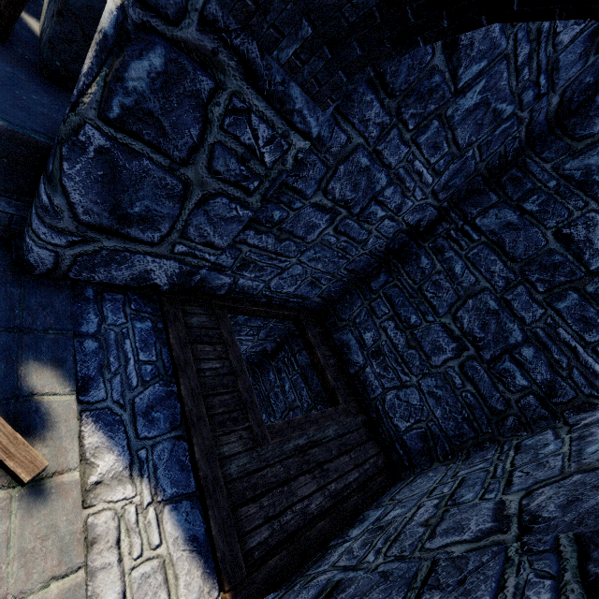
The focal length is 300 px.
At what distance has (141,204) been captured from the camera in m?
2.35

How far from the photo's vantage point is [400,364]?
15.2ft

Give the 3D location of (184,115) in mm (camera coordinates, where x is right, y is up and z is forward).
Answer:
(-749, 1202, 1957)

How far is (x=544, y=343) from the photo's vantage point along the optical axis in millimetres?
3576

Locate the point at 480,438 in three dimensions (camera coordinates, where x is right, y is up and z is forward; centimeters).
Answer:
(230, -177, 381)

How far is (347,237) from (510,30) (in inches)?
94.1

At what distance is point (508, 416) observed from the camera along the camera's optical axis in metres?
3.70

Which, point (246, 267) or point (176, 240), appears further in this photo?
point (246, 267)

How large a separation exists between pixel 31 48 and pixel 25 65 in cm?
37

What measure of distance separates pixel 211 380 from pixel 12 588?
1.82 metres

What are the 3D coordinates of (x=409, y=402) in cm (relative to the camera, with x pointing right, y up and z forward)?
(164, -154, 447)

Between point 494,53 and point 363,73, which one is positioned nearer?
point 363,73

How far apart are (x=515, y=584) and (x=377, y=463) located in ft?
11.3

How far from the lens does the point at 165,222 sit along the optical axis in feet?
8.43

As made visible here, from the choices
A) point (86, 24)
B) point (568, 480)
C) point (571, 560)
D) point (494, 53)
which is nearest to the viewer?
point (571, 560)

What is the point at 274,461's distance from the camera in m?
3.09

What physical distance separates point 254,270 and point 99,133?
2.21 metres

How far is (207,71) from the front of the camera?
1.81m

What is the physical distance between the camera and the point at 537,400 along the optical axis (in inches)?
139

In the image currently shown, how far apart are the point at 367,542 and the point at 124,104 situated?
3605 millimetres

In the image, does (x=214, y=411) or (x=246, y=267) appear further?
(x=246, y=267)

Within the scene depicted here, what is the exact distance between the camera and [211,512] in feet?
7.72

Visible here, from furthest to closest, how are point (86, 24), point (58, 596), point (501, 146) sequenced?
point (501, 146) → point (86, 24) → point (58, 596)
